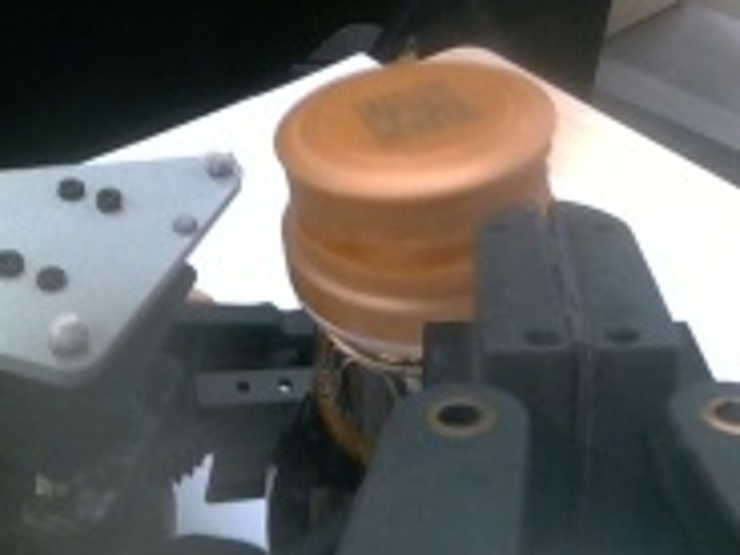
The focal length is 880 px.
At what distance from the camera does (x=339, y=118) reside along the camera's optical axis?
126mm

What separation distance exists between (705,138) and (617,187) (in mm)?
1296

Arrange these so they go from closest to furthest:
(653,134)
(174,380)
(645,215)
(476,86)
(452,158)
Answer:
1. (452,158)
2. (476,86)
3. (174,380)
4. (645,215)
5. (653,134)

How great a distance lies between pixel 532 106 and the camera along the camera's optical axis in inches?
4.81

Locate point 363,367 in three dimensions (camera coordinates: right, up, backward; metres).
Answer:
(-0.001, -0.013, -0.133)

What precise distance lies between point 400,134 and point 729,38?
6.928 feet

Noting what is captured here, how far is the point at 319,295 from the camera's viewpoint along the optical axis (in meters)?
0.12

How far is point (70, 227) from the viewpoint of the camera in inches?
6.04

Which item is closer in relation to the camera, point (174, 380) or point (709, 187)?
point (174, 380)

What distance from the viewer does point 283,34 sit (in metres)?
1.16

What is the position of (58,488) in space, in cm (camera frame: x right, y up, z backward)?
(-5.9, -4.0, -17.9)

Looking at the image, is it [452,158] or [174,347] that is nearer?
[452,158]

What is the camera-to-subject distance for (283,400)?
0.21m

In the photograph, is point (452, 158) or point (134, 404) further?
point (134, 404)

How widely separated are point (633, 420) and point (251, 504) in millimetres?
298

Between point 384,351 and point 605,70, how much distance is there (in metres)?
1.91

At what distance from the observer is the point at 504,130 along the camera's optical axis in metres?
0.10

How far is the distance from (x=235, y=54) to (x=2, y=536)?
1.02 metres

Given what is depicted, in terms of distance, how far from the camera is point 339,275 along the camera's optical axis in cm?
11.9

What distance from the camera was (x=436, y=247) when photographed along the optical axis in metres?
0.12

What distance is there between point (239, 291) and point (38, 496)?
0.28m

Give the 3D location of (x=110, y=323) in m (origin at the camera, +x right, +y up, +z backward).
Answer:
(-0.040, -0.007, -0.142)

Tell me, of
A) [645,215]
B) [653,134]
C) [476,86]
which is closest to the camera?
[476,86]
